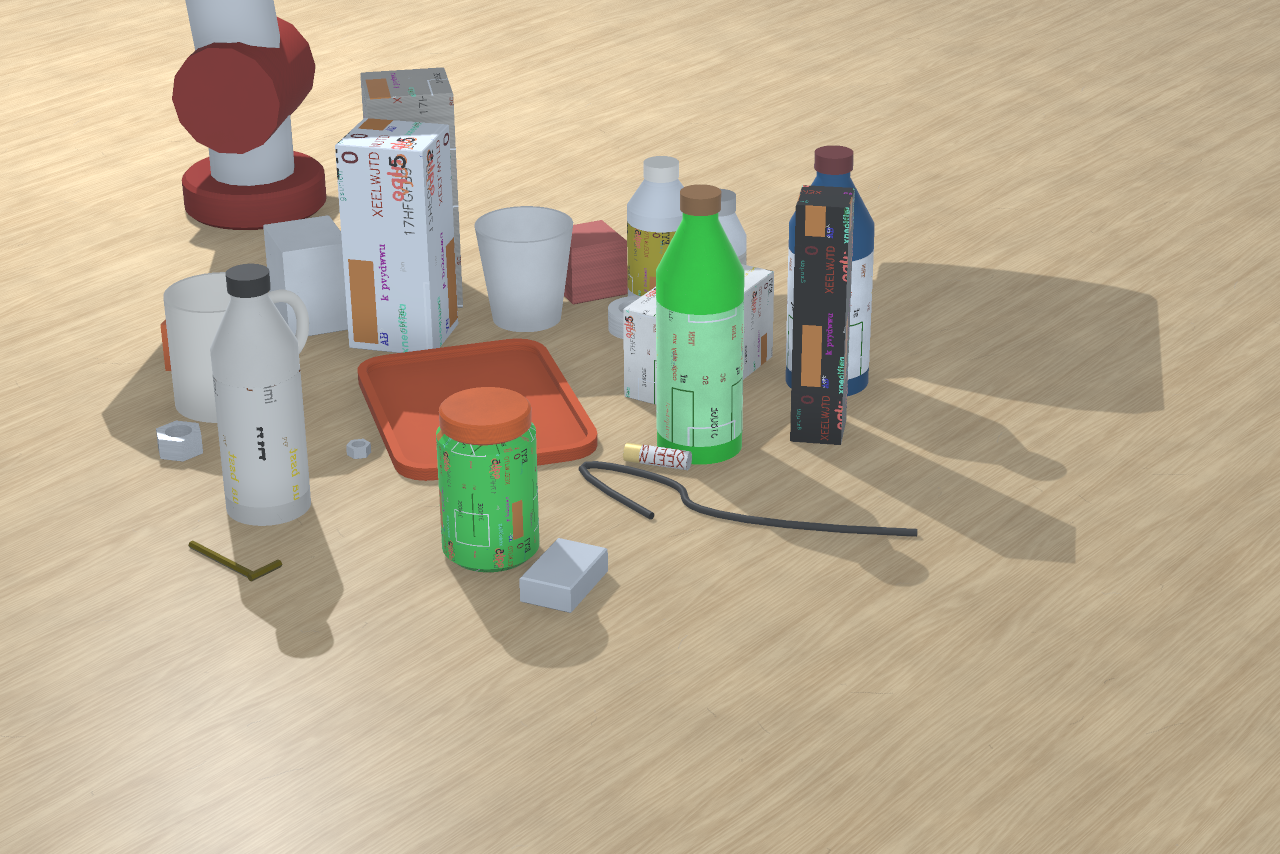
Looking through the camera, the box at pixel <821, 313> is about 1.71 metres away.
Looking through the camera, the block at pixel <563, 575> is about 1.54 metres away.
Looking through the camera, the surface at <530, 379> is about 1.85 metres away.
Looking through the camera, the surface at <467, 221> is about 2.17 metres away.
